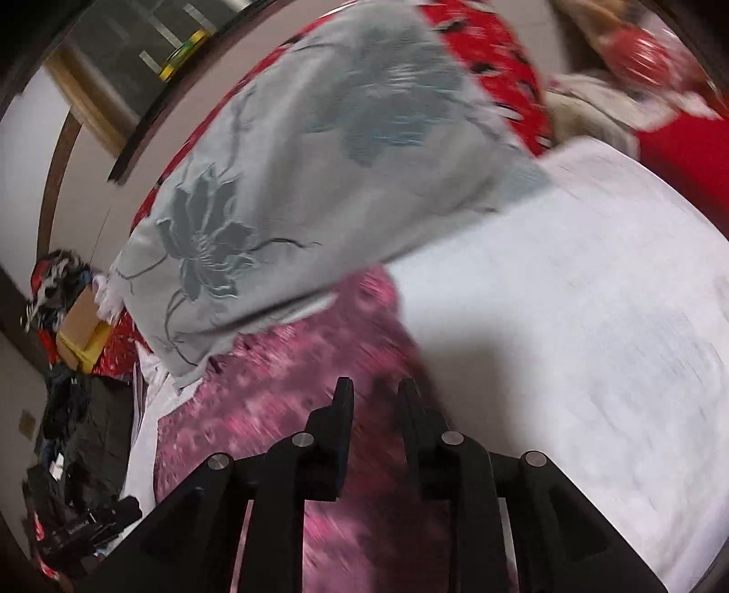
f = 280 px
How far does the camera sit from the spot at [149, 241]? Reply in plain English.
Looks like 29.8cm.

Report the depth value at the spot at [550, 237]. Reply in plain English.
It's roughly 18.3cm from the lens.

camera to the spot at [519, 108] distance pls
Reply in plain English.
It's about 25.1cm away.

